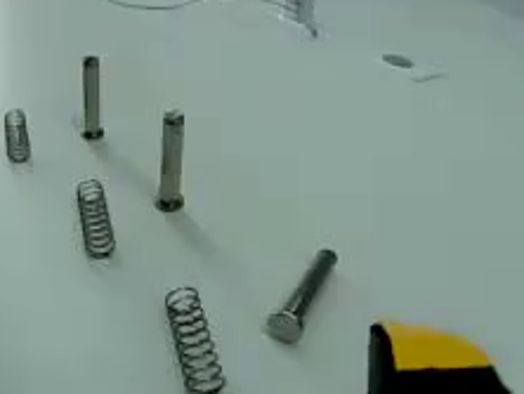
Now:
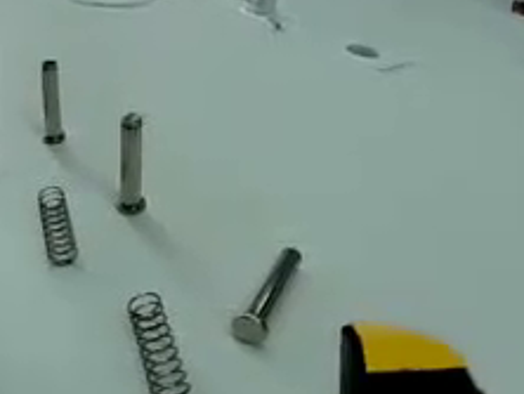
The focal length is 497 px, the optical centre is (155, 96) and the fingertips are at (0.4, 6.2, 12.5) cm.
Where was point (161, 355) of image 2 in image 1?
[197, 349]
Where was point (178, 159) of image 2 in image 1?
[214, 158]
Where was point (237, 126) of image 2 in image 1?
[273, 128]
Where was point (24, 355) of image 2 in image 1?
[53, 348]
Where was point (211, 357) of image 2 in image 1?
[243, 353]
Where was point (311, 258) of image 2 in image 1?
[345, 259]
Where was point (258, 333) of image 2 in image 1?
[294, 331]
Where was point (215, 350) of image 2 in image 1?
[249, 346]
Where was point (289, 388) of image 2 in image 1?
[320, 385]
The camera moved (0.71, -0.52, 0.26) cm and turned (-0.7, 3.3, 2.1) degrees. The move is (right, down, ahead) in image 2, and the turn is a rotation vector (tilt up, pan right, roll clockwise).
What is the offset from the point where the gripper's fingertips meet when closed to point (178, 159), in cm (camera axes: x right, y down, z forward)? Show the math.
Match in image 1: (214, 158)
Lens distortion: small
Without the rotation = (214, 158) rotated by (0.7, -3.3, -2.1) degrees = (187, 150)
Shift in x = 187 - 178 = 9 px, too small to triangulate
Depth by eye ≈ 33.3 cm
Right of the camera = (x - centre x) × depth / focal length = (178 - 155) × 33.3 / 497 = 1.5 cm
Down from the camera = (y - centre y) × depth / focal length = (159 - 96) × 33.3 / 497 = 4.2 cm
Offset = (right, down, depth) - fingertips = (1.5, 4.2, 33.3) - (0.4, 6.2, 12.5) = (1.1, -2.0, 20.8) cm
Between the fingers? no
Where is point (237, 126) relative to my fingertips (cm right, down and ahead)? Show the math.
Match in image 1: (273, 128)
Lens distortion: small
Without the rotation = (273, 128) rotated by (0.7, -3.3, -2.1) degrees = (244, 118)
Shift in y = 118 - 126 = -8 px, too small to triangulate
Depth by eye ≈ 37.5 cm
Right of the camera = (x - centre x) × depth / focal length = (237 - 155) × 37.5 / 497 = 6.2 cm
Down from the camera = (y - centre y) × depth / focal length = (126 - 96) × 37.5 / 497 = 2.3 cm
Offset = (right, down, depth) - fingertips = (6.2, 2.3, 37.5) - (0.4, 6.2, 12.5) = (5.8, -3.9, 25.0) cm
Between the fingers? no
